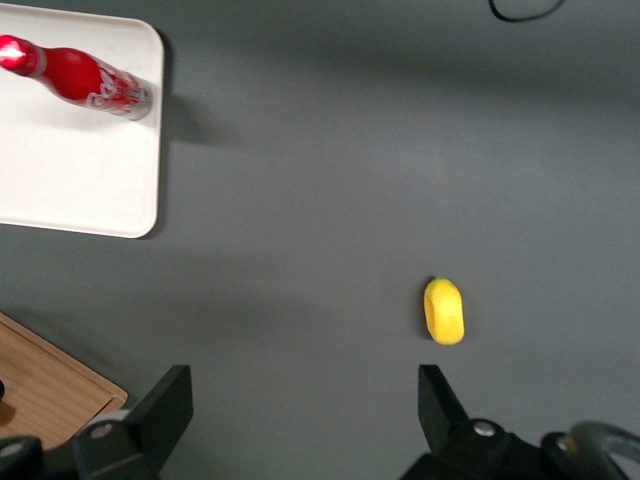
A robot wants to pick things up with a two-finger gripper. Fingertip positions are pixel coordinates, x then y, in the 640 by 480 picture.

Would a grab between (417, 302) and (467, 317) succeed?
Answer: Yes

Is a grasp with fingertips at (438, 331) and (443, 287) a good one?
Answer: No

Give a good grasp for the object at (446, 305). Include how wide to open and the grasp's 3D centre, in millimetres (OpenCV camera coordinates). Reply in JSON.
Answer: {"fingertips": [[417, 312], [464, 307]], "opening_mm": 59, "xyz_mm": [149, 89, 492]}

